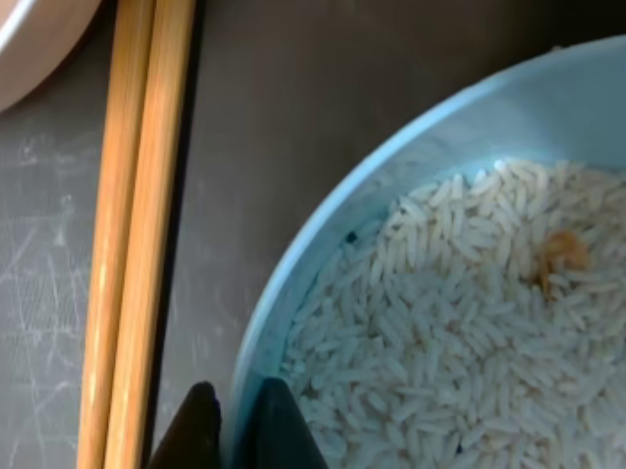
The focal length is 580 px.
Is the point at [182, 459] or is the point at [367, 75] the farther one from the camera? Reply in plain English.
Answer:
The more distant is the point at [367, 75].
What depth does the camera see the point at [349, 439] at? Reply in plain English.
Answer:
Somewhere near 0.113 metres.
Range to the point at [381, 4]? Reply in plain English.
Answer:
Somewhere near 0.115 metres.
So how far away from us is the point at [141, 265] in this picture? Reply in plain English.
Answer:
Approximately 0.117 metres.
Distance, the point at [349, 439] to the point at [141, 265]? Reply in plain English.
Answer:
~0.053 metres
